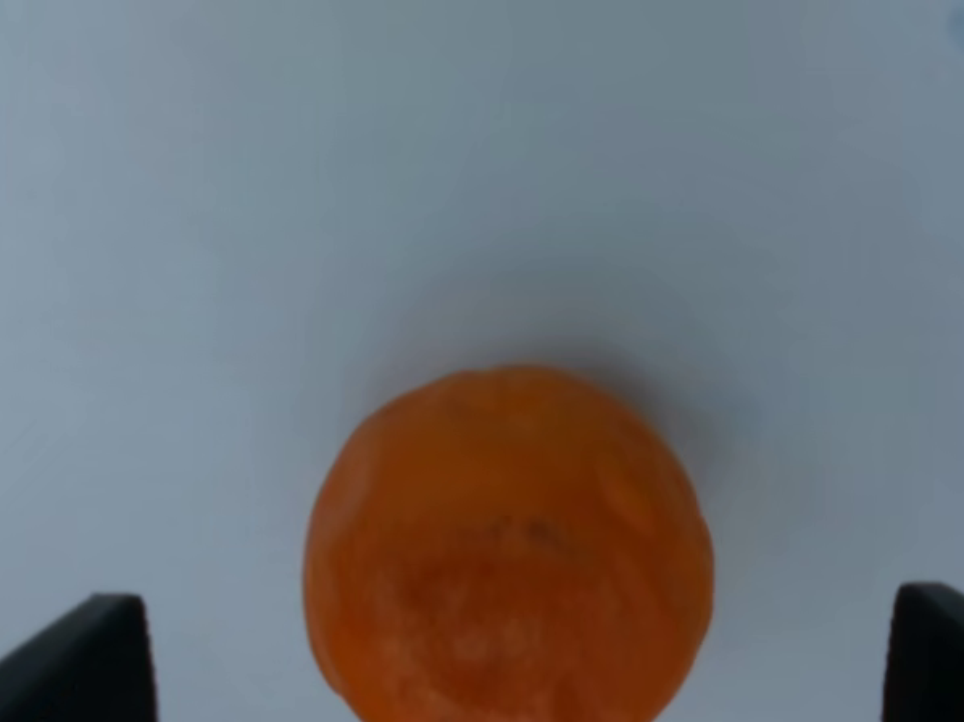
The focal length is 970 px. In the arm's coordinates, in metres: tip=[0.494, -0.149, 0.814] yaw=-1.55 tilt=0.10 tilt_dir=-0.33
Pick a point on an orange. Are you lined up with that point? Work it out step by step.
Orange: pixel (510, 566)
Spot straight below the gripper: (505, 509)
Error right in the picture: about 0.001 m
Error up in the picture: about -0.008 m
Picture right, in the arm's axes = (cos(yaw), sin(yaw)) = (cos(-1.55), sin(-1.55)) = (0.021, -1.000)
Picture up, in the arm's axes = (-sin(yaw), cos(yaw)) = (1.000, 0.021)
Move = error right * picture right + error up * picture up = 0.001 * (0.021, -1.000) + (-0.008) * (1.000, 0.021) = (-0.008, -0.001) m
Target = tip + move = (0.494, -0.149) + (-0.008, -0.001) = (0.486, -0.150) m
Distance to move = sqrt((-0.008)^2 + (-0.001)^2) = 0.008 m
Lined up (within 0.02 m)? 0.008 < 0.02, so yes
